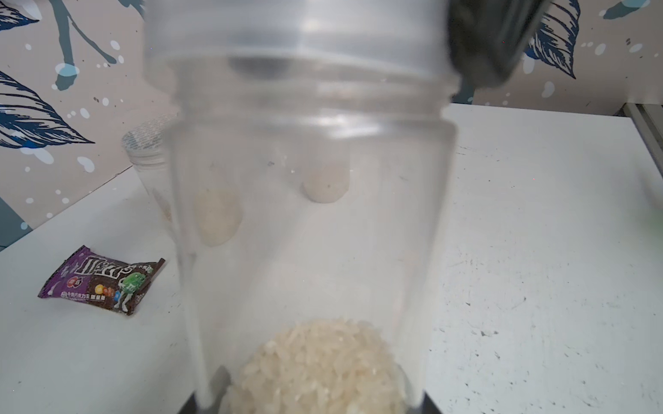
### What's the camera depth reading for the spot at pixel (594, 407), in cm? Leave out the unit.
20.3

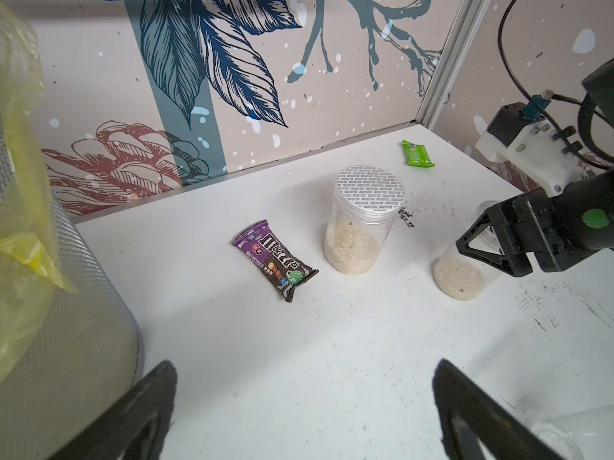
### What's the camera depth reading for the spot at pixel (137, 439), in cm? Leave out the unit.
7.8

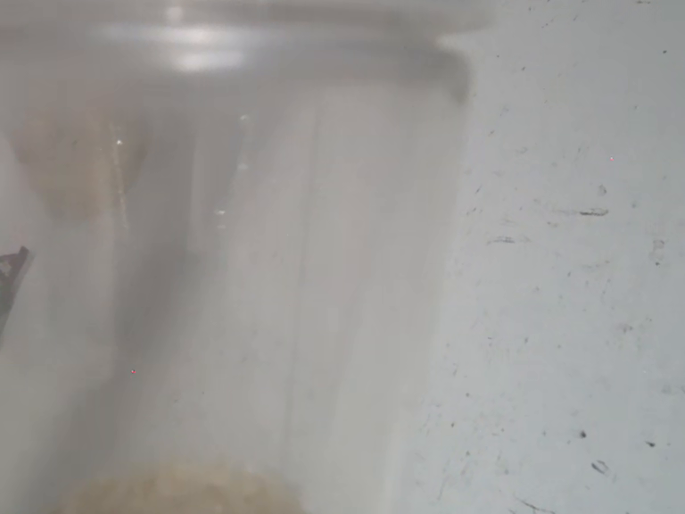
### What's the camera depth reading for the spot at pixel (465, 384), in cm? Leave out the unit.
23.8

